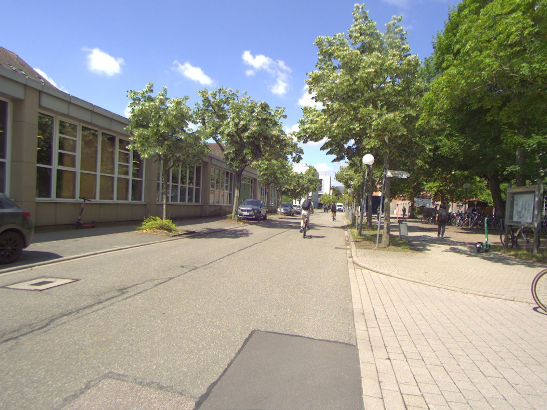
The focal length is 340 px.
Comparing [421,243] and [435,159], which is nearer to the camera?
[421,243]

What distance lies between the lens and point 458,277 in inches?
275

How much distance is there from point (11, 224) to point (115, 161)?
940cm

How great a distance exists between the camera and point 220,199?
1189 inches

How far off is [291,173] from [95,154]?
1132 inches

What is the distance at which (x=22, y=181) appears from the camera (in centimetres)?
1050

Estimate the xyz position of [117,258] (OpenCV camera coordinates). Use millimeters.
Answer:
(-3389, 1117, 7138)

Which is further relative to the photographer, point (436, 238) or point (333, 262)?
point (436, 238)

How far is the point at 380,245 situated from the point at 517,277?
4.29 m

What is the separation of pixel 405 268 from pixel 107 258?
6574 mm

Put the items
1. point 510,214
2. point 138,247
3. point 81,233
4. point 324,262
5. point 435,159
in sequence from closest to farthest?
point 324,262
point 138,247
point 81,233
point 510,214
point 435,159

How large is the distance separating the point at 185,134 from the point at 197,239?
145 inches

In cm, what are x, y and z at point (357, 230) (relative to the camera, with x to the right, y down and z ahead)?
(404, 120, 1653)

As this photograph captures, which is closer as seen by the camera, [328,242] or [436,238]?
[328,242]

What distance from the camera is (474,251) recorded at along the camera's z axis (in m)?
10.8

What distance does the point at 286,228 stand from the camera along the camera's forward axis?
1719cm

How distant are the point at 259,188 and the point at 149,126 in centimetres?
3272

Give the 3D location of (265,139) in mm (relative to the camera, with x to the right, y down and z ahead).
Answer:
(-485, -3695, 19716)

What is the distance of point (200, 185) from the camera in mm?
25436

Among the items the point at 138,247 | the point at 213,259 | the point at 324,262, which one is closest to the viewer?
the point at 213,259

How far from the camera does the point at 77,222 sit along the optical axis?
524 inches

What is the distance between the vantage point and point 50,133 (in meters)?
12.0

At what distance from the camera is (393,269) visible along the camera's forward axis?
761 cm
